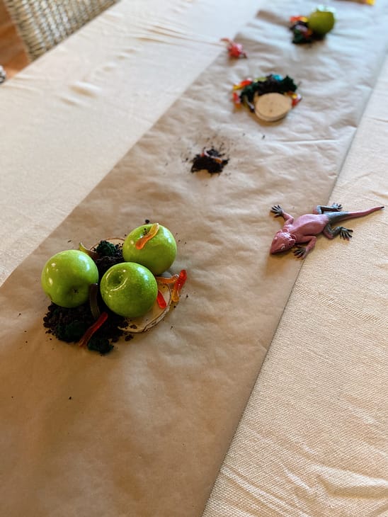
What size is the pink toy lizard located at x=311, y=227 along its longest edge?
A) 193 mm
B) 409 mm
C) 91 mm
A
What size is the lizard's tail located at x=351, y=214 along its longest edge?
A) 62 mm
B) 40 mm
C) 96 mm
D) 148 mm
C
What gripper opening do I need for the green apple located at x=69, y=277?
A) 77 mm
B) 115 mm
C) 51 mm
A
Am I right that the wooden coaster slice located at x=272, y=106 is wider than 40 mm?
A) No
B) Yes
B
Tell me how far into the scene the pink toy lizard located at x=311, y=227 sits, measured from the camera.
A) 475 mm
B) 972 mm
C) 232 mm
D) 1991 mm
B
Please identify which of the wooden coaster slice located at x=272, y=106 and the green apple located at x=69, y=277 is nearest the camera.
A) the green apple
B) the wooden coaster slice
A
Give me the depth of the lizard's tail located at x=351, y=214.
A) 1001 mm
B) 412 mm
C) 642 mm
A
